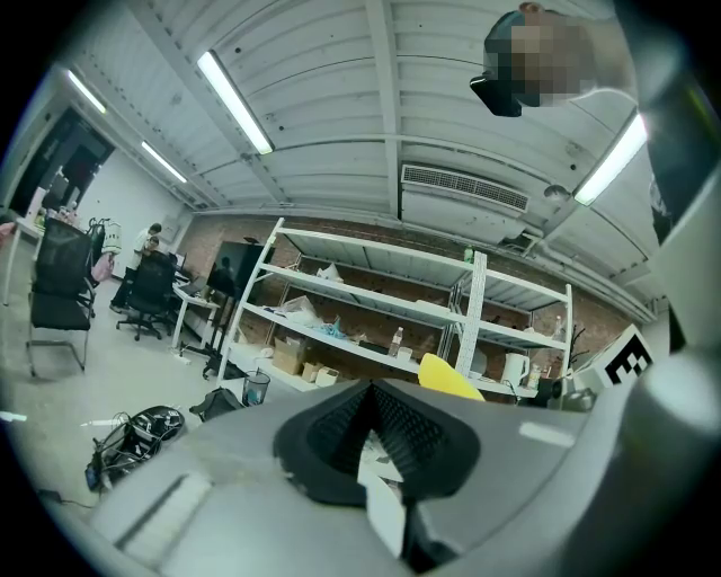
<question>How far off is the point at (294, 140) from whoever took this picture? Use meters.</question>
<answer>I'd estimate 1.445 meters.</answer>
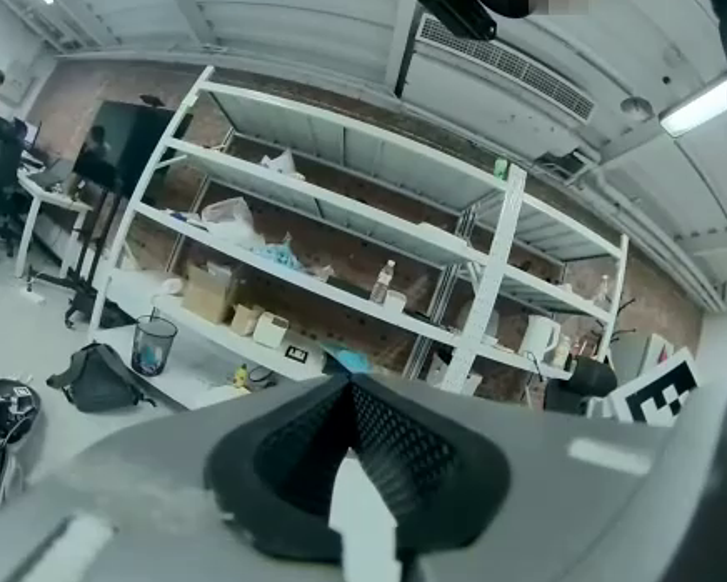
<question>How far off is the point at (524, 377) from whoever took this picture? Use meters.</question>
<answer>I'd estimate 1.843 meters.</answer>
